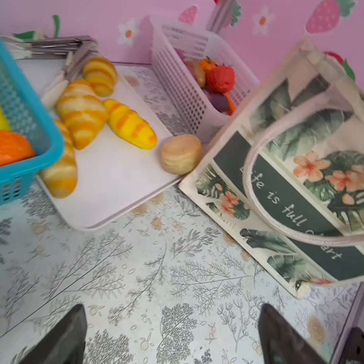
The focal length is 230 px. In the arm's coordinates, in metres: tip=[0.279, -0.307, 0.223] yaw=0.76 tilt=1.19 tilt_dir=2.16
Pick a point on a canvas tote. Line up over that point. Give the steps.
Canvas tote: at (315, 183)
Spot straight below the gripper: (96, 362)
Error right in the image ~ 0.226 m
Error up in the image ~ 0.171 m
Image right, in the arm's axes = (cos(yaw), sin(yaw)) = (cos(0.76), sin(0.76)) = (0.725, 0.689)
Image up, in the arm's axes = (-sin(yaw), cos(yaw)) = (-0.689, 0.725)
Move = error right * image right + error up * image up = 0.226 * (0.725, 0.689) + 0.171 * (-0.689, 0.725) = (0.046, 0.280) m
New position = tip + move = (0.279, -0.307) + (0.046, 0.280) = (0.325, -0.027) m
Length of the move = sqrt(0.046**2 + 0.280**2) = 0.284 m
Lined up already (within 0.02 m)? 0.284 >= 0.02, so no
